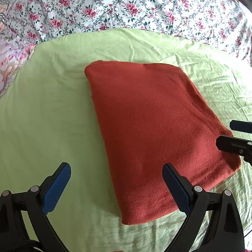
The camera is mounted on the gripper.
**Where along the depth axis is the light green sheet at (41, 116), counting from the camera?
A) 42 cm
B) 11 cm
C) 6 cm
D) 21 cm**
D

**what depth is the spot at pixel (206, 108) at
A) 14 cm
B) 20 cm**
B

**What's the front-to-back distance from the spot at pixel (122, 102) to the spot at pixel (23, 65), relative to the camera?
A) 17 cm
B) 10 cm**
B

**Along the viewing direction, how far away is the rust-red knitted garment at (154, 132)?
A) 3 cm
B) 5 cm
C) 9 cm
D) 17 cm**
D

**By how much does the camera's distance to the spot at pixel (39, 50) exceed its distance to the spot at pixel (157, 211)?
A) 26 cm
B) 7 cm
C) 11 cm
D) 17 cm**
D

